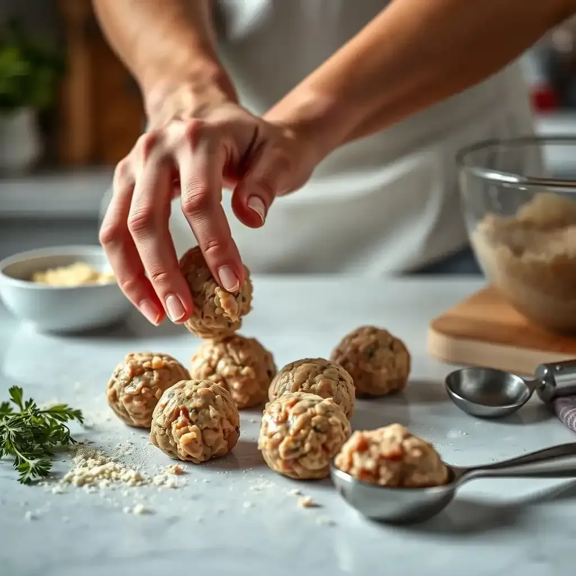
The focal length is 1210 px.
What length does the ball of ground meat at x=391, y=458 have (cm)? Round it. around 5 cm
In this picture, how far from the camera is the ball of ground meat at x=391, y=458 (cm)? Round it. around 50 cm
